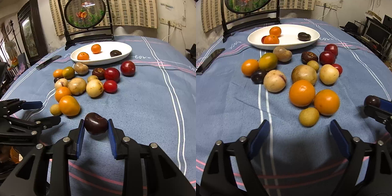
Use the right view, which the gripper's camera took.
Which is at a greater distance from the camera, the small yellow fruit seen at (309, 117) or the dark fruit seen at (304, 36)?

the dark fruit

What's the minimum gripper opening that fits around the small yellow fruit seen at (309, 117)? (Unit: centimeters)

approximately 2.8cm

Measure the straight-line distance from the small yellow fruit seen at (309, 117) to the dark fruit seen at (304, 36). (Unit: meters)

approximately 0.265m

